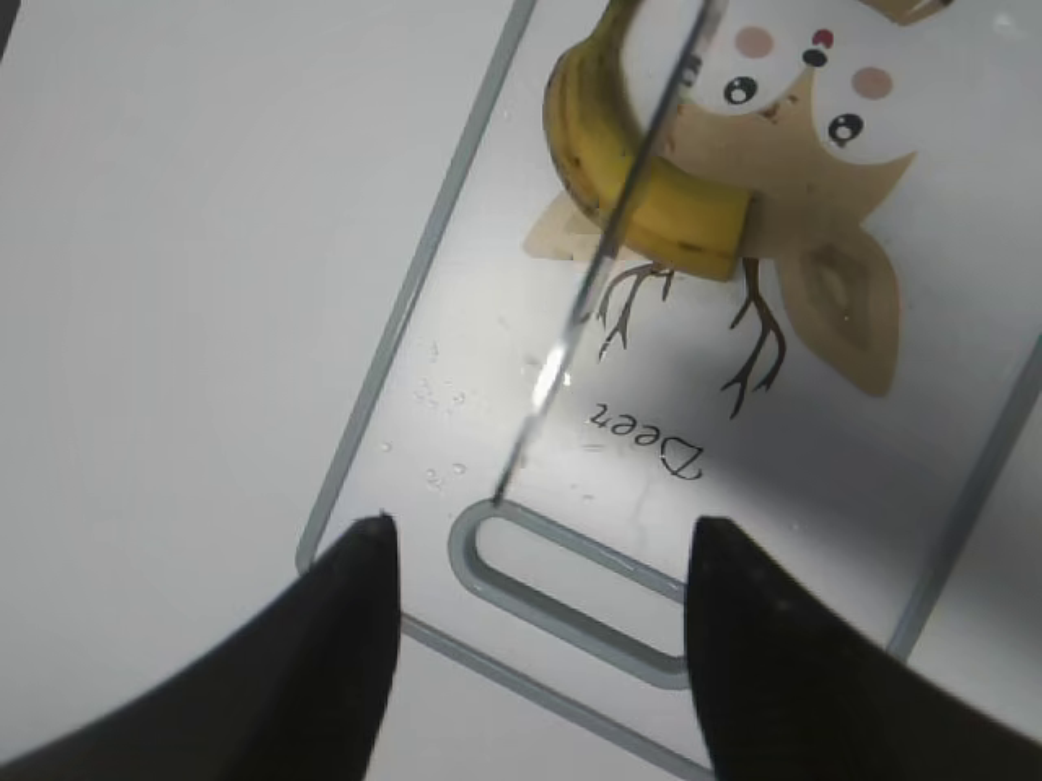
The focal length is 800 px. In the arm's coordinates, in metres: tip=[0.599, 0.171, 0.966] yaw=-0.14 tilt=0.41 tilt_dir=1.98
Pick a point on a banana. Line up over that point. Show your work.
Banana: pixel (689, 218)
Going straight down, the gripper lands at: (643, 447)
Gap right in the picture ≈ 0.017 m
Gap up in the picture ≈ 0.079 m
Picture right, in the arm's axes = (cos(yaw), sin(yaw)) = (cos(-0.14), sin(-0.14)) = (0.990, -0.140)
Picture up, in the arm's axes = (-sin(yaw), cos(yaw)) = (0.140, 0.990)
Move = gap right · picture right + gap up · picture up = 0.017 · (0.990, -0.140) + 0.079 · (0.140, 0.990) = (0.028, 0.076) m
New position = tip + move = (0.599, 0.171) + (0.028, 0.076) = (0.627, 0.247) m
Distance to move = √(0.028² + 0.076²) = 0.081 m
Already lined up (within 0.02 m)? 0.081 ≥ 0.02, so no
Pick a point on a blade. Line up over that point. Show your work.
Blade: pixel (696, 44)
Going straight down, the gripper lands at: (643, 447)
Gap right in the picture ≈ 0.018 m
Gap up in the picture ≈ 0.147 m
Picture right, in the arm's axes = (cos(yaw), sin(yaw)) = (cos(-0.14), sin(-0.14)) = (0.990, -0.140)
Picture up, in the arm's axes = (-sin(yaw), cos(yaw)) = (0.140, 0.990)
Move = gap right · picture right + gap up · picture up = 0.018 · (0.990, -0.140) + 0.147 · (0.140, 0.990) = (0.038, 0.143) m
New position = tip + move = (0.599, 0.171) + (0.038, 0.143) = (0.637, 0.314) m
Distance to move = √(0.038² + 0.143²) = 0.148 m
Already lined up (within 0.02 m)? 0.148 ≥ 0.02, so no
